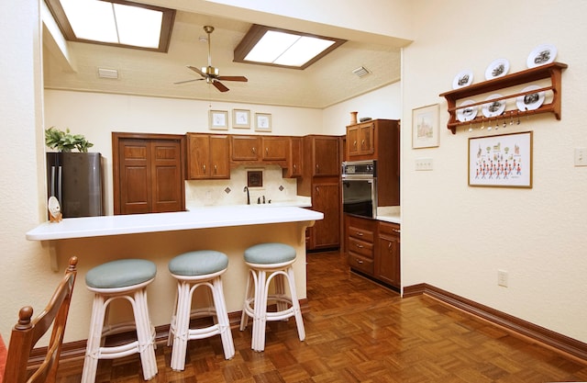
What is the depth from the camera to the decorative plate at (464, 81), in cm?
272.9
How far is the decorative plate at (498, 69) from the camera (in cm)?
246.5
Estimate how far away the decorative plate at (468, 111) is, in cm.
269.3
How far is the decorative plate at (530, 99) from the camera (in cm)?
225.6
